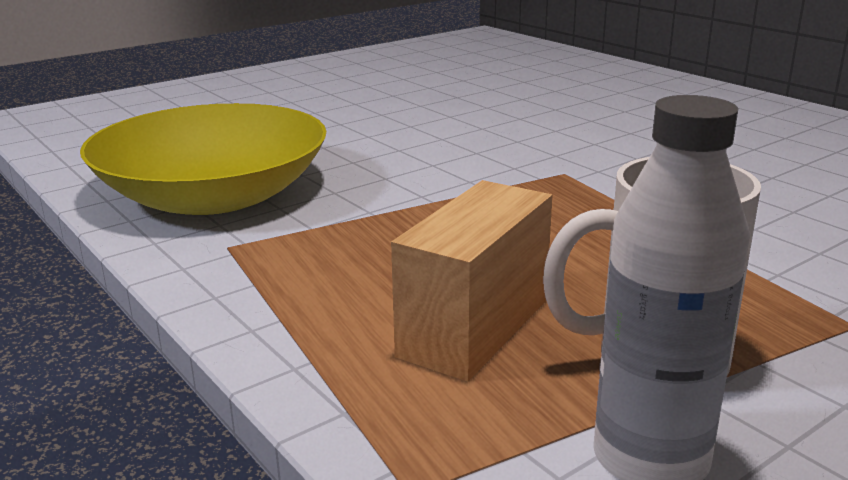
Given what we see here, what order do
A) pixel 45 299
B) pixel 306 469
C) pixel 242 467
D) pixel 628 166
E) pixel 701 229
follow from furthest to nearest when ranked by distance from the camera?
pixel 45 299
pixel 242 467
pixel 628 166
pixel 306 469
pixel 701 229

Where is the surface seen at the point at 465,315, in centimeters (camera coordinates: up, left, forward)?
(-3.8, -2.1, 42.5)

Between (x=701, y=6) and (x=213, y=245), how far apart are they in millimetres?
645

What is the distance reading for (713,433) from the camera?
36.6 cm

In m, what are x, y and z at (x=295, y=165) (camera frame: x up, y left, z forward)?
(0.054, 0.093, 0.619)

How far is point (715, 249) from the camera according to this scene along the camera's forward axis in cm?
32.0

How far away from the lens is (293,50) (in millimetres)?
4671

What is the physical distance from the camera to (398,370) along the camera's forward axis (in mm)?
451

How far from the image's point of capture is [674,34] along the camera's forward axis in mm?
999

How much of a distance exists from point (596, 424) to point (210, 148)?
0.462 meters

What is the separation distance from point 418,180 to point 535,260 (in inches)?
9.19

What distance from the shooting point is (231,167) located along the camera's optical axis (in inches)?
28.34

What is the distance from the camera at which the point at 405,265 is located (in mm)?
433

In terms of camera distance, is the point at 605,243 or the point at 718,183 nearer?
the point at 718,183

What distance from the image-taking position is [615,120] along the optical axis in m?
0.840

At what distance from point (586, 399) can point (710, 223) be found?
5.50 inches

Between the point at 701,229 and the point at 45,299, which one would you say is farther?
the point at 45,299
